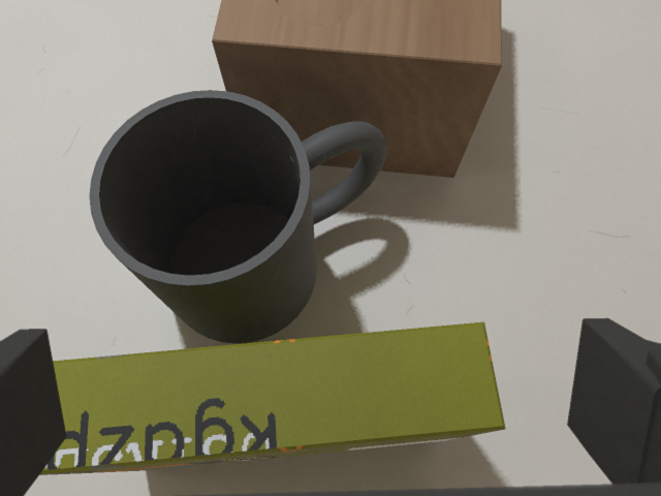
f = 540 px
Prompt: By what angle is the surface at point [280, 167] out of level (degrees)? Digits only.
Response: 90

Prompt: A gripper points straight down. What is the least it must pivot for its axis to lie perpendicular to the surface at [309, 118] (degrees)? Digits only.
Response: 90

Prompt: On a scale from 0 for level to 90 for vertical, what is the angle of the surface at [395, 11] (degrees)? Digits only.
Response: 0

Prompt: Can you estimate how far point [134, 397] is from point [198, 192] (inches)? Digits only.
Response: 4.6

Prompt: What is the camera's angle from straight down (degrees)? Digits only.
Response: 22

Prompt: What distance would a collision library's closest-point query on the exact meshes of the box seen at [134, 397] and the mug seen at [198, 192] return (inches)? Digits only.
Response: 0.8

